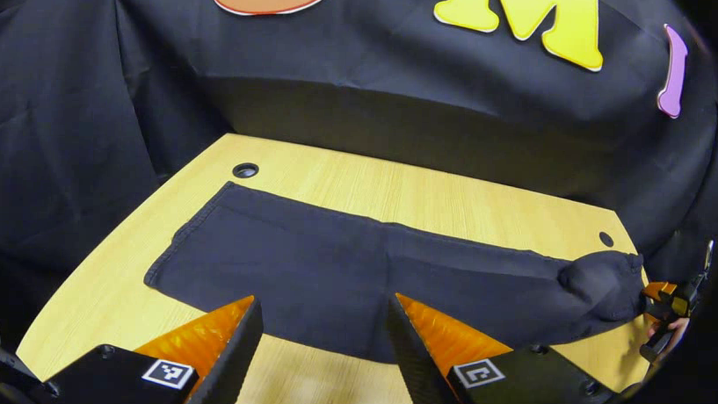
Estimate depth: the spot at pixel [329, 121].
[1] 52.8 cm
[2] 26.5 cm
1
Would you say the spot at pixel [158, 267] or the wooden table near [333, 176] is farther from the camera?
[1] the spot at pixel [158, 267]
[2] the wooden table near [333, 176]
2
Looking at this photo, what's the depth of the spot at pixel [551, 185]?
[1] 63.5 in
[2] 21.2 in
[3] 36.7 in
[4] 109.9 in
2
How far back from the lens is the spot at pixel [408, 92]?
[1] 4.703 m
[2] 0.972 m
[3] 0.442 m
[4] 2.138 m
3
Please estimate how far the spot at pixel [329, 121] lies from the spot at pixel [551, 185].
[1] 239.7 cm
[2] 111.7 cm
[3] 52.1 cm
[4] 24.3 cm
3
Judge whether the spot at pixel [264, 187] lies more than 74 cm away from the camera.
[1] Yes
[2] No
2
